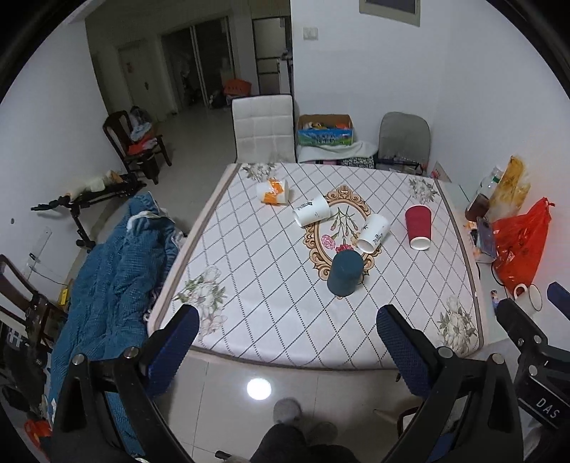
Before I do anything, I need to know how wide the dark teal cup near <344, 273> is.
7.0 cm
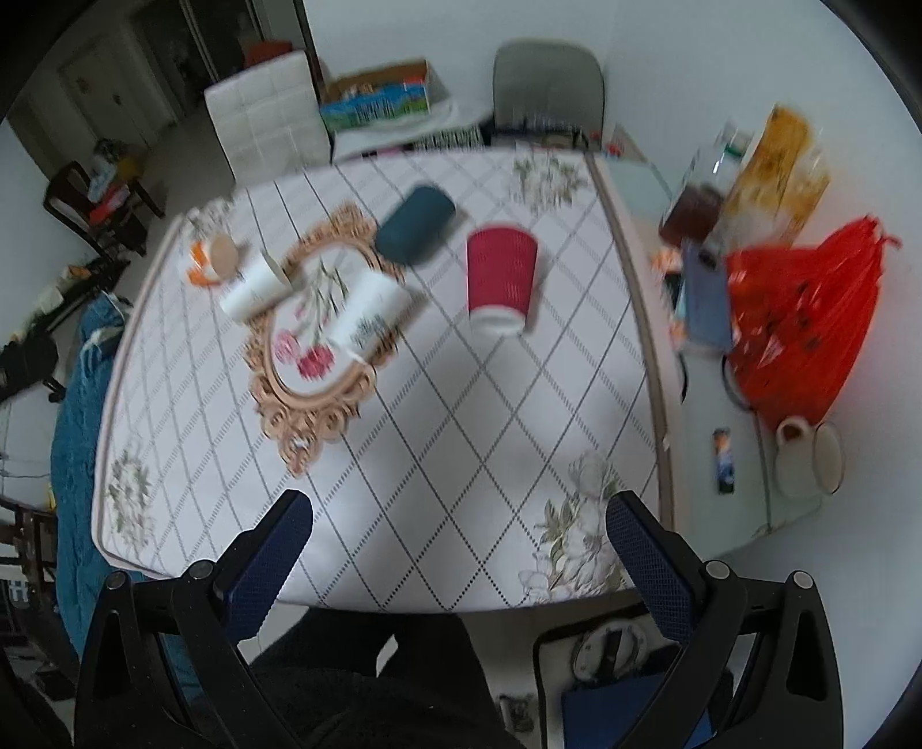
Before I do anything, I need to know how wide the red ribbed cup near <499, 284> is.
7.5 cm
